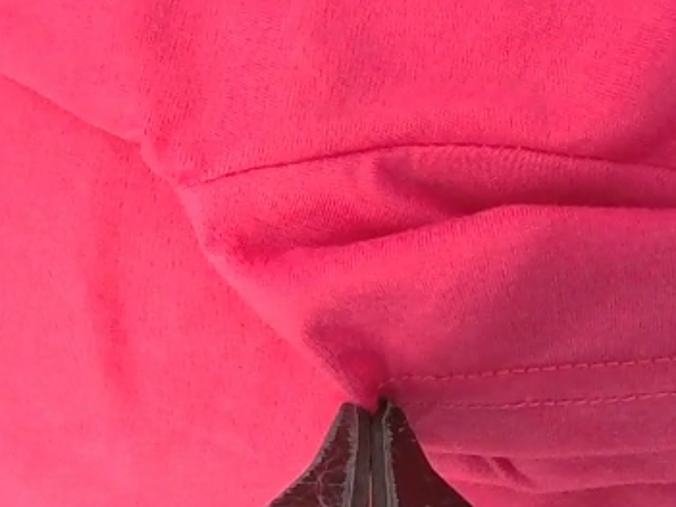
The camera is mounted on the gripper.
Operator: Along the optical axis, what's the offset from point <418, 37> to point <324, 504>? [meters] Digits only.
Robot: -0.036
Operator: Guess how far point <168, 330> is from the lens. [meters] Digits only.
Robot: 0.165
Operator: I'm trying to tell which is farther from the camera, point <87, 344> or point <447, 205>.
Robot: point <87, 344>
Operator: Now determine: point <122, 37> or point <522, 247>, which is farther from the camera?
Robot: point <122, 37>
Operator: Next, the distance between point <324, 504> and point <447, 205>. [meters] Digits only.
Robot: 0.060
